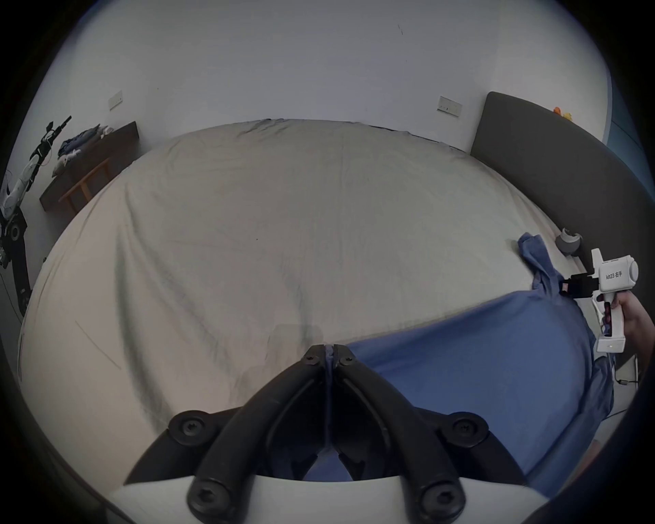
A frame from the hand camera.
Input: So is the point at column 438, row 347 further from the camera than 280 millimetres, would you say? Yes or no?
Output: no
Input: Depth comparison between the point at column 342, row 242 and the point at column 277, row 206: which is farther?
Output: The point at column 277, row 206.
Input: Let me know the depth of the point at column 320, row 280.
Output: I'd say 208 millimetres.
Input: Can you tell how far the point at column 282, row 393 is from the camera?
Output: Roughly 62 millimetres from the viewpoint.
Input: The point at column 211, row 164 nearer to the lens than the point at column 347, row 231? Yes or no?
Output: no
